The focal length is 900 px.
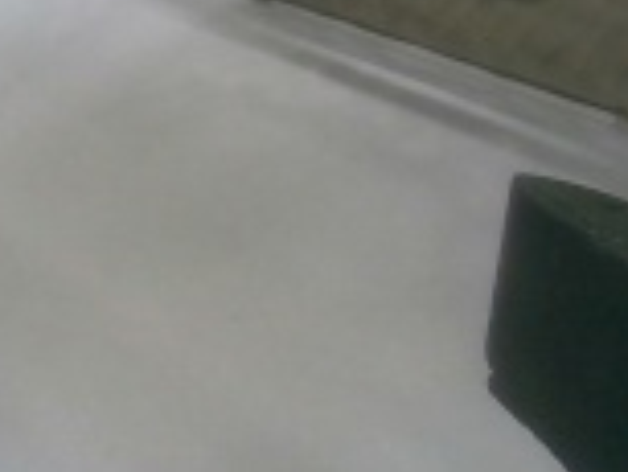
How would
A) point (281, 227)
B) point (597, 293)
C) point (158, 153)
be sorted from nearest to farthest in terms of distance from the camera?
point (597, 293) → point (281, 227) → point (158, 153)

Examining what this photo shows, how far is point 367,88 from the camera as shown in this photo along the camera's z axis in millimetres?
280

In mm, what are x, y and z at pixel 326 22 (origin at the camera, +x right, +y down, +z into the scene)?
(3, -72, 304)

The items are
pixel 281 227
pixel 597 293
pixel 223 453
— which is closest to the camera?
pixel 597 293

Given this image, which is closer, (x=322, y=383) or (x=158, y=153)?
(x=322, y=383)

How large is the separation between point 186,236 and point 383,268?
5.3 centimetres

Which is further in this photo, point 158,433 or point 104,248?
point 104,248

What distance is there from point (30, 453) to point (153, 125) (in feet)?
0.377

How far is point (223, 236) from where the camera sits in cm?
24.3

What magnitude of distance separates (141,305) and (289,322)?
3.8 cm

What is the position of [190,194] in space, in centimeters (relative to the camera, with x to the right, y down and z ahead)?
(-3.5, -1.2, 25.5)

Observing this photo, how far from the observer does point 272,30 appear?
30.5 cm

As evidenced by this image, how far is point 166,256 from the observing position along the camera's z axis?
24.0cm

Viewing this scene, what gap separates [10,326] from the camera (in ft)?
0.748

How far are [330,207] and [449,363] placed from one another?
56 mm

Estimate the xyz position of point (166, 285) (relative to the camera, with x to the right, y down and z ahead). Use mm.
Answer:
(-39, 13, 234)

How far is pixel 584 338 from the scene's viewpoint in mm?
92

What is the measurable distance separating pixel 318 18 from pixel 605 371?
235 millimetres

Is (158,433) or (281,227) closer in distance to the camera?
(158,433)

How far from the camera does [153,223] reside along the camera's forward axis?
0.248 metres

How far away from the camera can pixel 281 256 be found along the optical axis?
0.779 feet

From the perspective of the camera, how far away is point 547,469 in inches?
7.67

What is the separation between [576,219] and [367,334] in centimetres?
12.9
